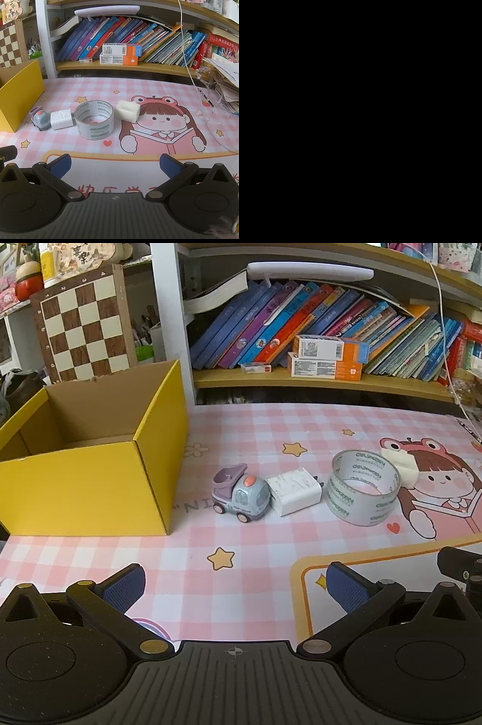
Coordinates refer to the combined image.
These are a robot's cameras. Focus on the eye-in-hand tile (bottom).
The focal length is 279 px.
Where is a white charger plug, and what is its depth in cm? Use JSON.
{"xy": [294, 491], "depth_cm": 28.5}
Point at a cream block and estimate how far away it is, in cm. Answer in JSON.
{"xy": [406, 468], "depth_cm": 30.4}
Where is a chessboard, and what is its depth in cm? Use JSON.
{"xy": [85, 327], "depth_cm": 30.2}
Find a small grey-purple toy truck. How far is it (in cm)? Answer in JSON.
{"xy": [241, 497], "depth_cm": 27.5}
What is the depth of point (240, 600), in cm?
22.9
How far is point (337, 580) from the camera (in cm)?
12.3
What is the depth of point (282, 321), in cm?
46.5
